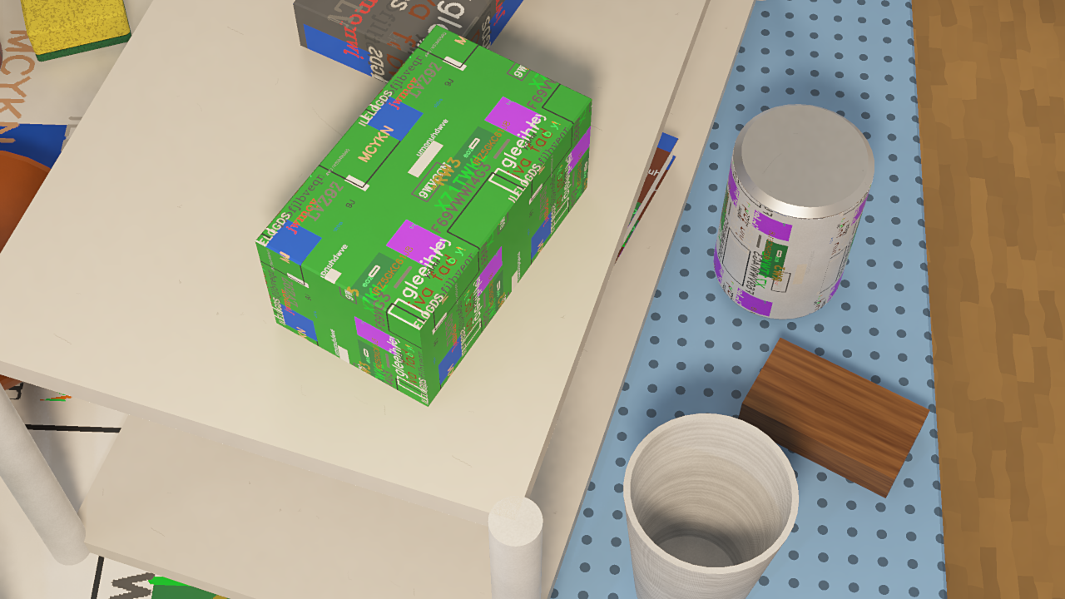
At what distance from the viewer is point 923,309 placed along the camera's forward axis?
916 mm

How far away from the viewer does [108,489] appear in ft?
2.751

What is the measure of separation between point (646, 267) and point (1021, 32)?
1369mm

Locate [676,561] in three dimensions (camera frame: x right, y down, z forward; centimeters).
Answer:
(6.4, 11.7, 71.3)

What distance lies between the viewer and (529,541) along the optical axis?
2.004 feet

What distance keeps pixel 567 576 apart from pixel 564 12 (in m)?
0.289

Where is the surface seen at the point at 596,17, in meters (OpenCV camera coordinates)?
(0.030, -0.132, 0.747)

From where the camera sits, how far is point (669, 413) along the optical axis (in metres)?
0.880

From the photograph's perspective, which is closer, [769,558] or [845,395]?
[769,558]

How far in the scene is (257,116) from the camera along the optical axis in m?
0.716

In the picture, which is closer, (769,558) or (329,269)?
(329,269)

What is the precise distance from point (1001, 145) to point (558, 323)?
1482mm

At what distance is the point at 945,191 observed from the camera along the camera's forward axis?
77.68 inches

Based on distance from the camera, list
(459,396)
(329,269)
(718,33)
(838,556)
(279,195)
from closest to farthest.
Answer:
(329,269) → (459,396) → (279,195) → (838,556) → (718,33)

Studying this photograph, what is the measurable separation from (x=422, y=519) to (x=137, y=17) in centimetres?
40.3

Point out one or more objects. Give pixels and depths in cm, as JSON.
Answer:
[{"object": "block", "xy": [833, 417], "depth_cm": 85.3}, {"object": "box", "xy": [428, 213], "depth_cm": 61.3}]

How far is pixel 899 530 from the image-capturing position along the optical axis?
0.845 meters

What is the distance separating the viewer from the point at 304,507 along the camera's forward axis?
83.4 cm
